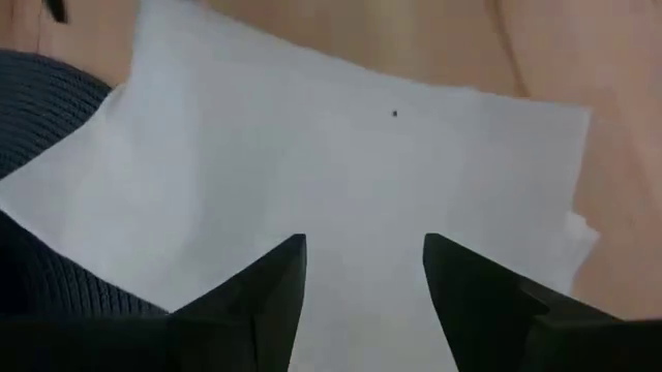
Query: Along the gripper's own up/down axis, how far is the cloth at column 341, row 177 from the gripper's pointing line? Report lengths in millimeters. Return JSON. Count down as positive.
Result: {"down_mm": -2}
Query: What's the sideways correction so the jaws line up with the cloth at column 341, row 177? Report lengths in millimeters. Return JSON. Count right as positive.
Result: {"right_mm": -5}
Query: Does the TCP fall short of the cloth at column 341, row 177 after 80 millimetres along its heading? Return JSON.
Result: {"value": false}
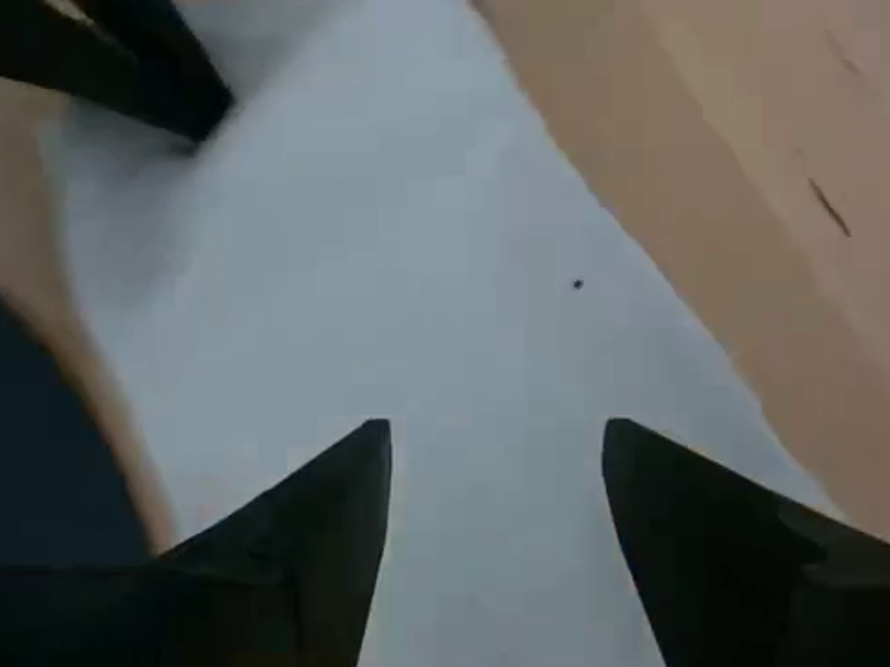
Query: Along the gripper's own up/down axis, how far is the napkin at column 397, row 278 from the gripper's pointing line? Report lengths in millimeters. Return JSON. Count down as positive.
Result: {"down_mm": -11}
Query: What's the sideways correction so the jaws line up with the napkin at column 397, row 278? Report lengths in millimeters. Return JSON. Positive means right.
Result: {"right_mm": -22}
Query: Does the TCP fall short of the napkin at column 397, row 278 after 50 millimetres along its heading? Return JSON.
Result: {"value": true}
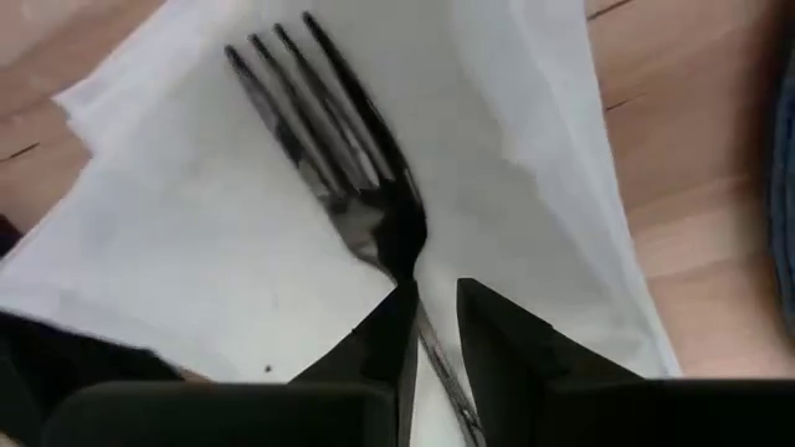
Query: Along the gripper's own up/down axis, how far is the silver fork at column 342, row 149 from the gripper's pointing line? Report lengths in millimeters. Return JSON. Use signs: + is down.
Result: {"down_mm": -38}
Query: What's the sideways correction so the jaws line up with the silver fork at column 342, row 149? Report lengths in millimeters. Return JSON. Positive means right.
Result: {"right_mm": -26}
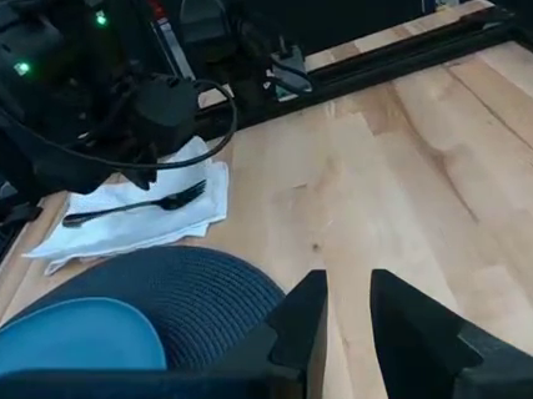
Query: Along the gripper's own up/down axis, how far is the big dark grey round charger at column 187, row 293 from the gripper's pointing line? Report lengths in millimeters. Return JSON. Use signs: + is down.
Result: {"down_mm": 144}
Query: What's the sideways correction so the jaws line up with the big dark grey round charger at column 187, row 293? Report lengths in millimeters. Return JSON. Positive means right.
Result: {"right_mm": -121}
